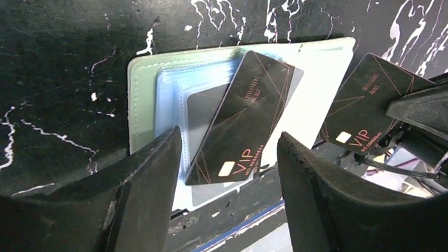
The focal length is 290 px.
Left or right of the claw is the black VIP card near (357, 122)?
right
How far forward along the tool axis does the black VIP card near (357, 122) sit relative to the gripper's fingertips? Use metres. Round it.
0.05
